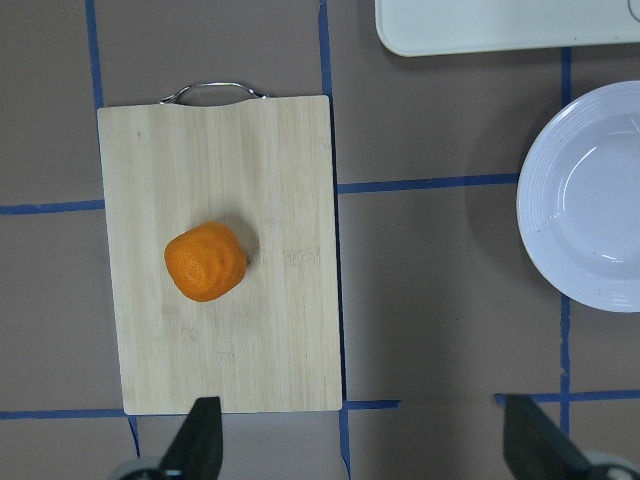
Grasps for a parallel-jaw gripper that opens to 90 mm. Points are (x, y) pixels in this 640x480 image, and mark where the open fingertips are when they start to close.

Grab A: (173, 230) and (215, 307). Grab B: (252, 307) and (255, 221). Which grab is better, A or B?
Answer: A

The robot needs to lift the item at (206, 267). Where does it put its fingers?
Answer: [[171, 282], [244, 240]]

